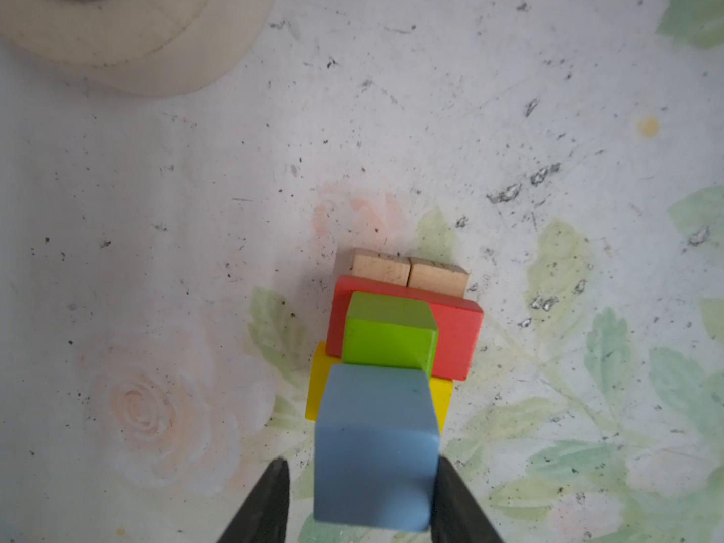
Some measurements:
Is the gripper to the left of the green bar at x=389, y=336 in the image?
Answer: Yes
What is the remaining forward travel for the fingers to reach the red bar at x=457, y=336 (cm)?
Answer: 5.3 centimeters
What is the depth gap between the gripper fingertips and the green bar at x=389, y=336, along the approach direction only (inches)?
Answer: 1.1 inches
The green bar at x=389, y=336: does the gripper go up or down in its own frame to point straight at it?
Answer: Up
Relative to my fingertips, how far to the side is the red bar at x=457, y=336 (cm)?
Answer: Right: 4.1 centimeters
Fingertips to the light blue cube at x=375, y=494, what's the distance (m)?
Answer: 0.011 meters
